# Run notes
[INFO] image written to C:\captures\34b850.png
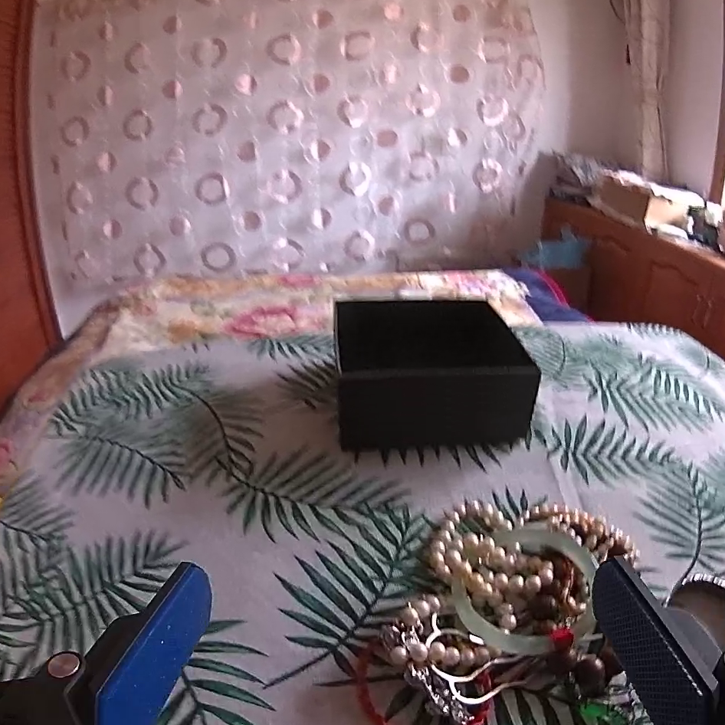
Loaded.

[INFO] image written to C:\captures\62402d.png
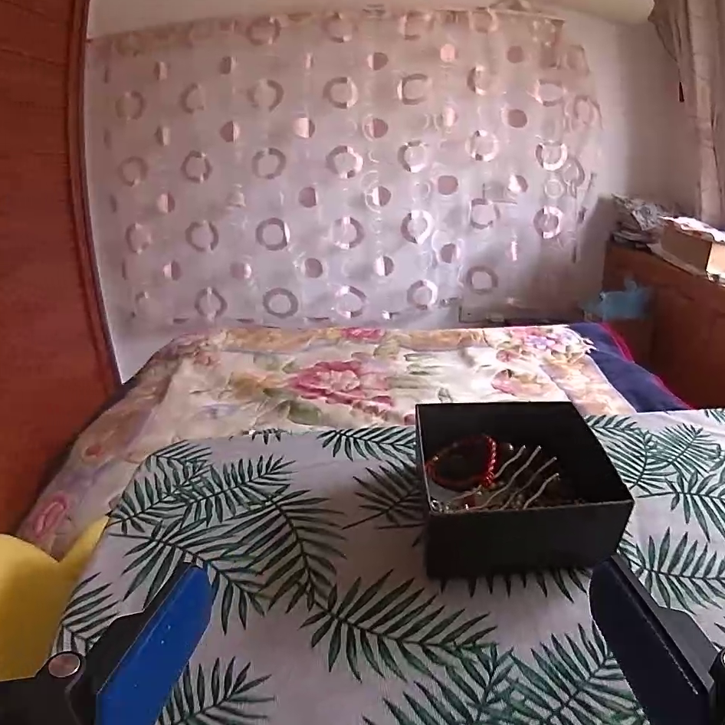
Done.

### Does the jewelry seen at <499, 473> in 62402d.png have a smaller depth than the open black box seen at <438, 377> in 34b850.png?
No.

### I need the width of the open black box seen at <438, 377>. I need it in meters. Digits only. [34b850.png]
0.125

